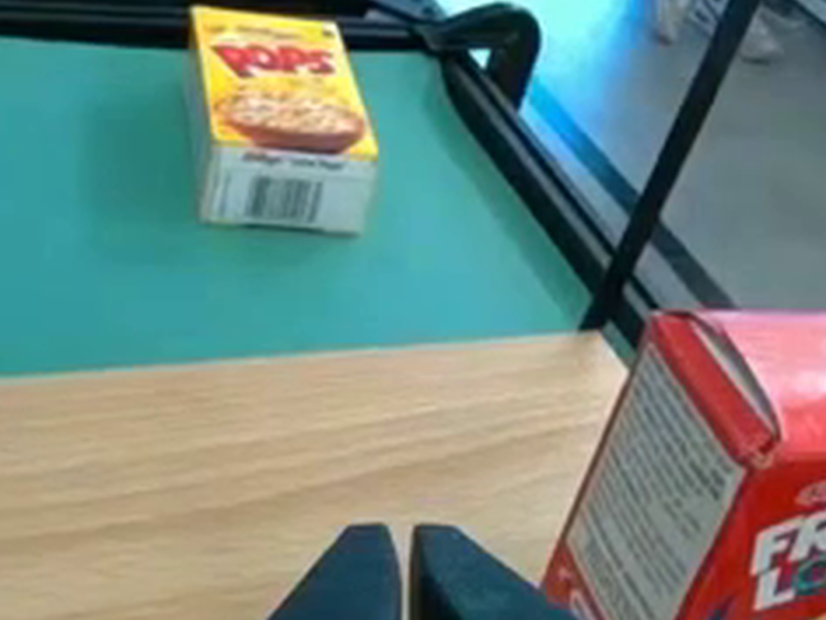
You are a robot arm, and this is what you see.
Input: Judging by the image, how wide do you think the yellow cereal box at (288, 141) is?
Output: 7.5 cm
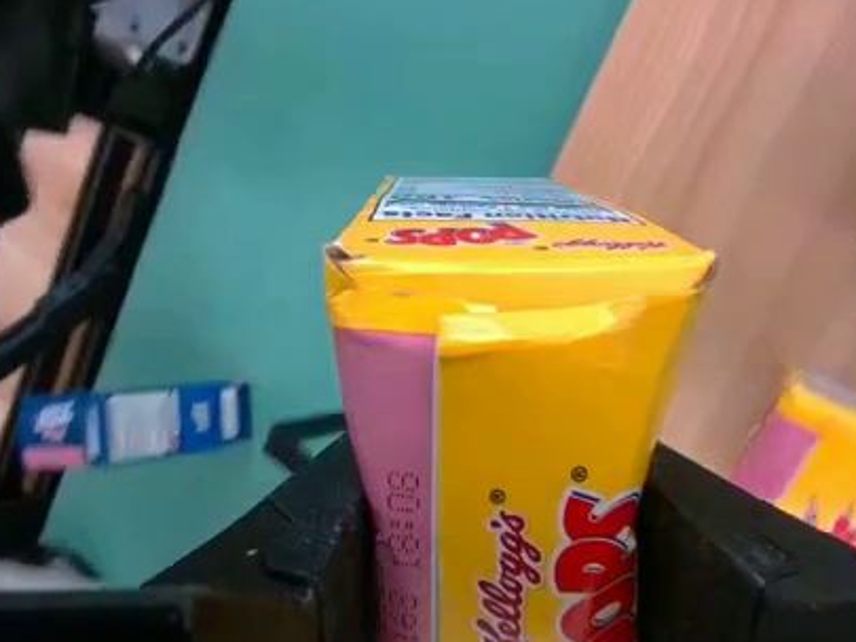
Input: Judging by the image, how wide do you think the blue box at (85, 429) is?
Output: 3.9 cm
